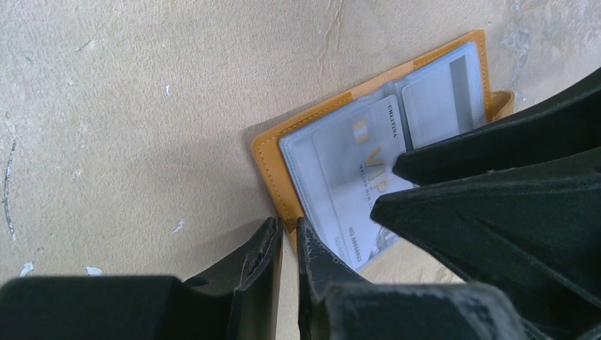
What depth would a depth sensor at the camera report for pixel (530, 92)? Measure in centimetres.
22.6

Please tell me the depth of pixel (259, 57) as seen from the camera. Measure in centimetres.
13.1

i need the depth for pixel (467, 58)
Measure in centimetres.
18.1

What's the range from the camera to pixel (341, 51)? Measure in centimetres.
14.8

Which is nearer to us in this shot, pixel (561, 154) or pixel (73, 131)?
pixel (73, 131)

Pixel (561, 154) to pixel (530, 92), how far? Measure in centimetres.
12.5

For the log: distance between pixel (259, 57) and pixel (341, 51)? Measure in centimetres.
4.2

